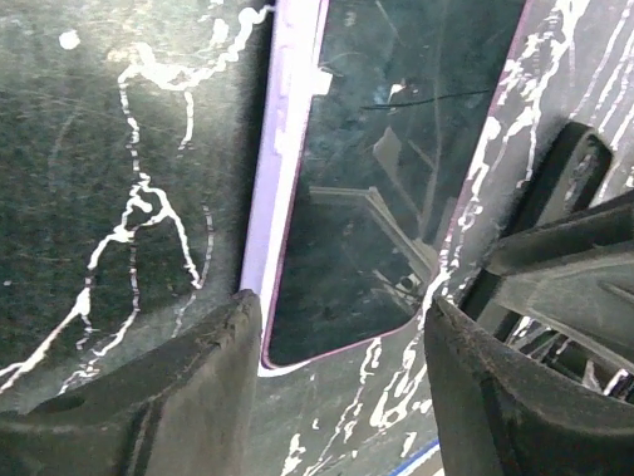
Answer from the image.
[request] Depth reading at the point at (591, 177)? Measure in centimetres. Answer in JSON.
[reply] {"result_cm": 33}
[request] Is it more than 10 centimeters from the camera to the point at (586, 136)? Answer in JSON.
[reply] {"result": true}
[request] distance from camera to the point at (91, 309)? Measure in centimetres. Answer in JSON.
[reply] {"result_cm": 13}
